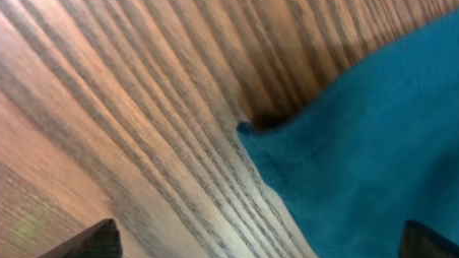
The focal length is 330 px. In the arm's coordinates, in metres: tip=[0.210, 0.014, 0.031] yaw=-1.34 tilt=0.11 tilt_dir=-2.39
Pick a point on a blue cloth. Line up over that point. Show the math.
Blue cloth: at (439, 140)
Spot straight below the gripper: (254, 152)
Error right in the image ≈ 0.076 m
Error up in the image ≈ 0.001 m
Image right, in the arm's axes = (cos(yaw), sin(yaw)) = (cos(-1.34), sin(-1.34)) = (0.229, -0.973)
Image up, in the arm's axes = (-sin(yaw), cos(yaw)) = (0.973, 0.229)
Move = error right · image right + error up · image up = 0.076 · (0.229, -0.973) + 0.001 · (0.973, 0.229) = (0.018, -0.074) m
New position = tip + move = (0.210, 0.014) + (0.018, -0.074) = (0.228, -0.060) m
Length of the move = √(0.018² + (-0.074)²) = 0.076 m
Lined up before the move (within 0.02 m)? 0.076 ≥ 0.02, so no
